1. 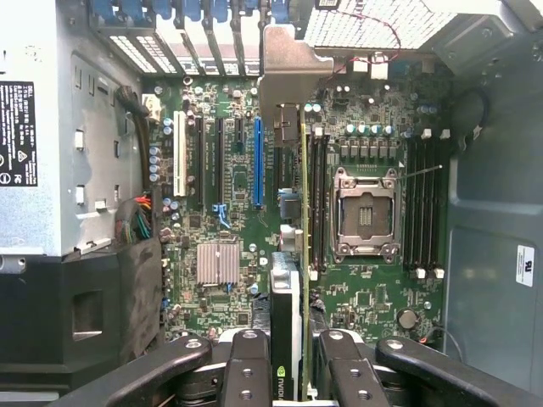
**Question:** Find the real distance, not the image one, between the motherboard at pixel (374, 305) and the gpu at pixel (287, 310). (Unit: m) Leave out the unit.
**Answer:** 0.28

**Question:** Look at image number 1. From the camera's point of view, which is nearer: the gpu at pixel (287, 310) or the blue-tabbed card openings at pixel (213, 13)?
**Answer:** gpu

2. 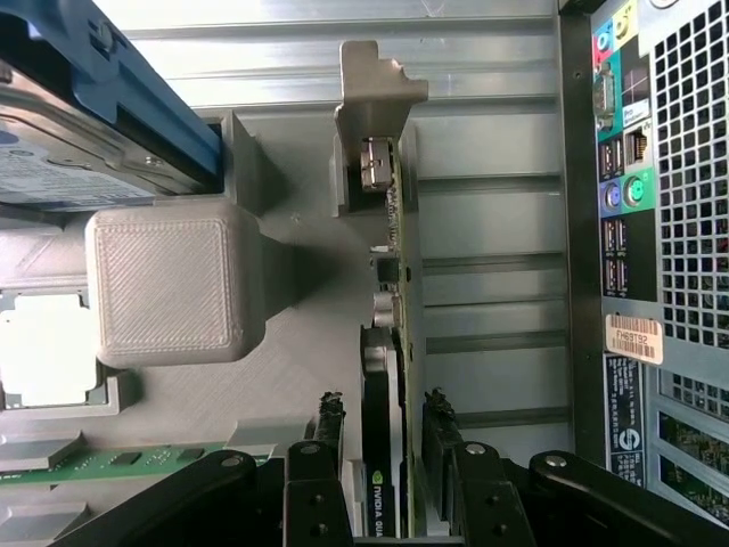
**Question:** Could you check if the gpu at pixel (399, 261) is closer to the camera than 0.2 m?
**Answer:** yes

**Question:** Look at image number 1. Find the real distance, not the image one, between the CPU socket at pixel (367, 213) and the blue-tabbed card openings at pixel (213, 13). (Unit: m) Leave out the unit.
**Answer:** 0.24

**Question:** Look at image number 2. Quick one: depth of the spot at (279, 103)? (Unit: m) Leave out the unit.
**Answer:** 0.22

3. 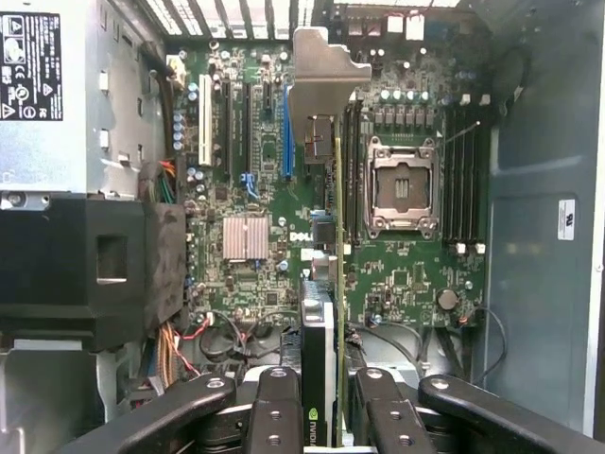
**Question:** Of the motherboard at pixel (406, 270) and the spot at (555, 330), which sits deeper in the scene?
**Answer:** motherboard at pixel (406, 270)

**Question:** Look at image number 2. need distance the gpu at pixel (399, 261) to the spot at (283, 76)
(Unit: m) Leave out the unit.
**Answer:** 0.13

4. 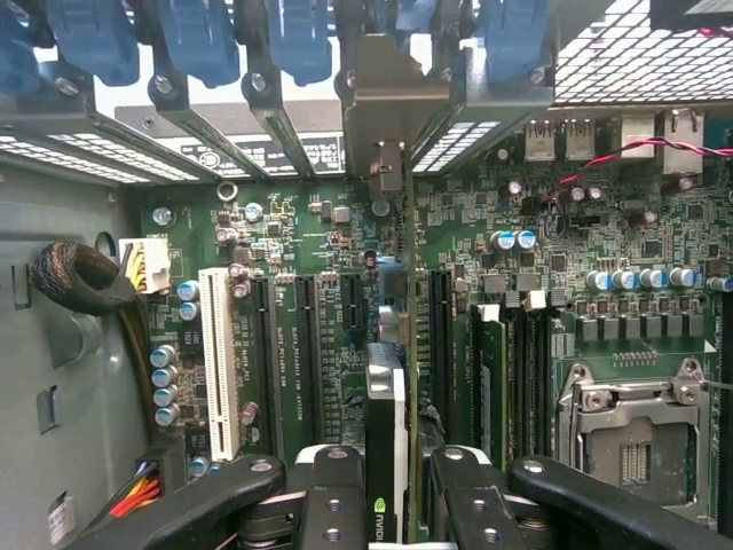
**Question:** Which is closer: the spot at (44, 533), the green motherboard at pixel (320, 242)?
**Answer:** spot at (44, 533)

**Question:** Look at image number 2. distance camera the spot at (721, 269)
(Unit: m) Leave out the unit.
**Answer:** 0.14

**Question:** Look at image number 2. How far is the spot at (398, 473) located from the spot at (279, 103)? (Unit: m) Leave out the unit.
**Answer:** 0.18

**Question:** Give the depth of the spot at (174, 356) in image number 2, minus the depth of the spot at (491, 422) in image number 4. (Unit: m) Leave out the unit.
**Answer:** -0.12

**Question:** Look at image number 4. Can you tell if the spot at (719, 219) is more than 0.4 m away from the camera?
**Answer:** no

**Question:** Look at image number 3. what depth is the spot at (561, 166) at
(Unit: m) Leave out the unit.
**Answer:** 0.28

